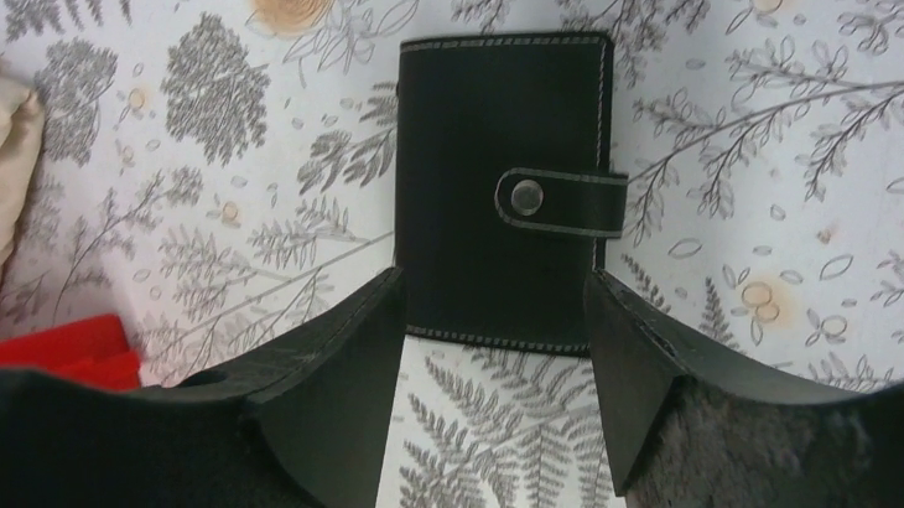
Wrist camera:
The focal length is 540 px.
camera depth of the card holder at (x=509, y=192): 7 inches.
